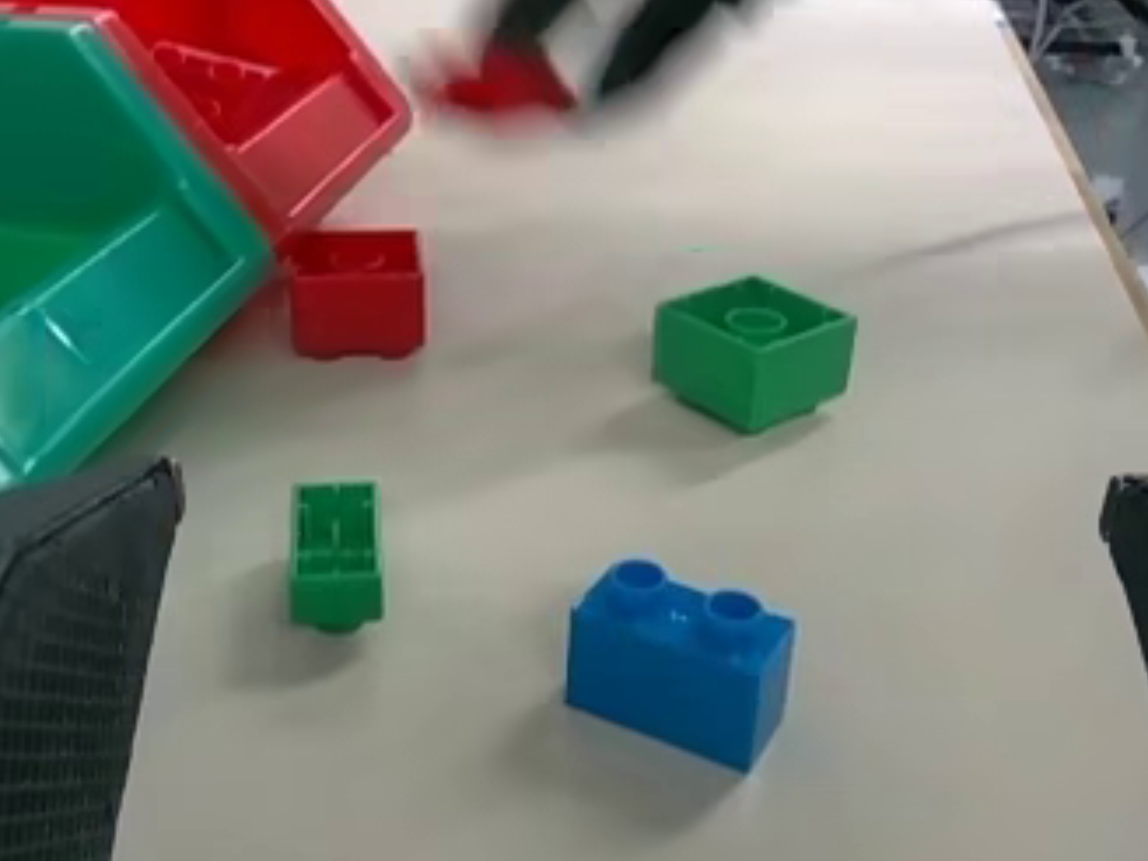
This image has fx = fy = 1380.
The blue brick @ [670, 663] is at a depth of 215 millimetres.
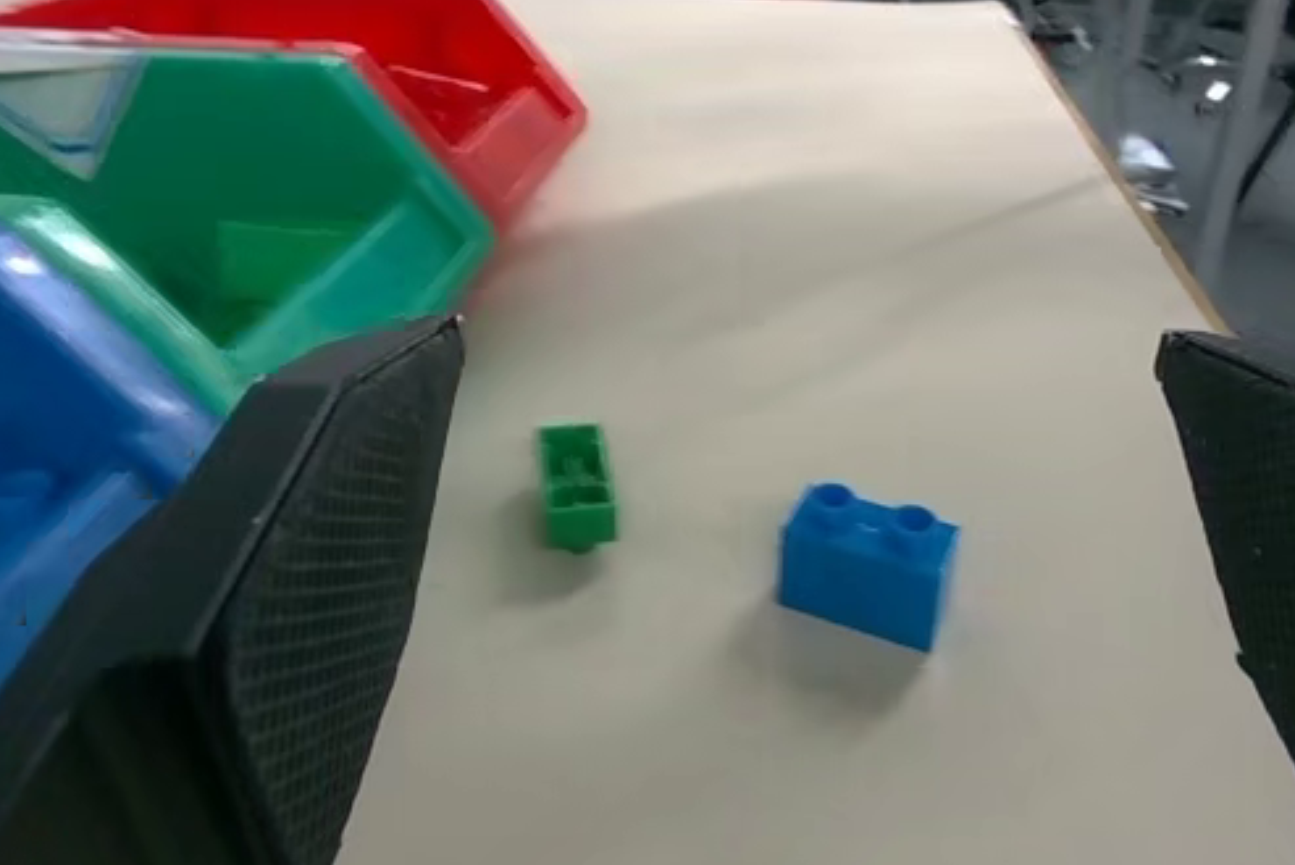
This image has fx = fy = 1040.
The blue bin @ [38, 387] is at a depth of 167 millimetres.
